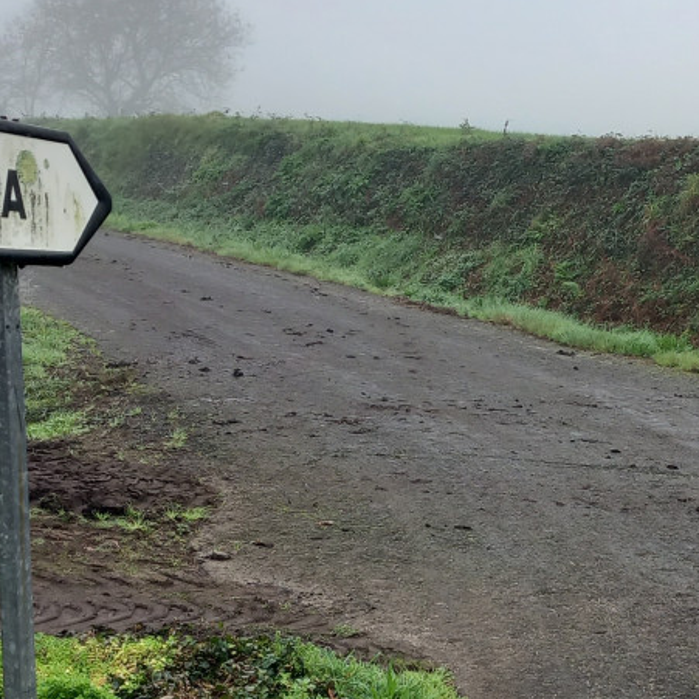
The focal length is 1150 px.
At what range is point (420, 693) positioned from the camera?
489 centimetres

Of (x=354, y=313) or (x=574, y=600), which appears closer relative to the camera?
(x=574, y=600)

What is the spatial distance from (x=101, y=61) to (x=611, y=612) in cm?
7827

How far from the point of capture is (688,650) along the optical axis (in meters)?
5.67

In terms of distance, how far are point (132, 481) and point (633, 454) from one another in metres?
4.23

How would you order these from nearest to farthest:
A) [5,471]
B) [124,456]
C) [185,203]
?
[5,471], [124,456], [185,203]

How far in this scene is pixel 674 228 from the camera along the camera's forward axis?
19914mm

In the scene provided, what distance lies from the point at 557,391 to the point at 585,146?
497 inches

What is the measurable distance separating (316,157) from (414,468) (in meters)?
22.9

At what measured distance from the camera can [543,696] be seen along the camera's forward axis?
515 cm

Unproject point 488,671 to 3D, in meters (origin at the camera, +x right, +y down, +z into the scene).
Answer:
(0.68, 1.56, 5.44)

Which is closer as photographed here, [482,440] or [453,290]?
[482,440]

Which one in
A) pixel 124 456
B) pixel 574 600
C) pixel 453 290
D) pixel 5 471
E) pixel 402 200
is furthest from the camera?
pixel 402 200

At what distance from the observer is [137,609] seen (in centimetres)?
593

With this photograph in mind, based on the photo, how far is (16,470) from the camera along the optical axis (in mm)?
3443

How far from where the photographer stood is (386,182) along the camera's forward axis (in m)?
28.0

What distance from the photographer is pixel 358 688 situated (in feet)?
16.2

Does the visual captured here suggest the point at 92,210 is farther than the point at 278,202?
No

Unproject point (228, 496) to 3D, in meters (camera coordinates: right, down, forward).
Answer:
(-0.89, 1.09, 8.48)

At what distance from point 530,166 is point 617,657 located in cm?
2000

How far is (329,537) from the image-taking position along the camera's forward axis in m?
7.55

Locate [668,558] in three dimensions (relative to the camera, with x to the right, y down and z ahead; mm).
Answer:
(2024, 1319, 7120)

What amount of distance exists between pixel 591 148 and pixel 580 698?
780 inches
